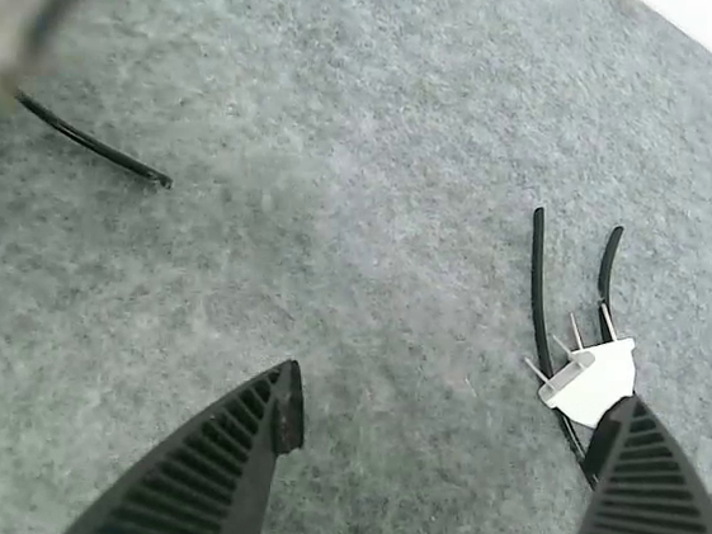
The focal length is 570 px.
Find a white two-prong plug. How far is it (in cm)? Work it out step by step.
Position in the image: (597, 379)
Opposite edges: (547, 403), (618, 340)
Apparent size = sqrt((618 - 547)**2 + (403 - 340)**2) = 95 px
Actual size ~ 3.6 cm
Distance from the camera = focal length * actual size / apparent size = 570 * 3.6 / 95 = 21.6 cm
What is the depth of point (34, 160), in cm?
16.9
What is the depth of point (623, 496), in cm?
8.9
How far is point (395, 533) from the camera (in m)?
0.167
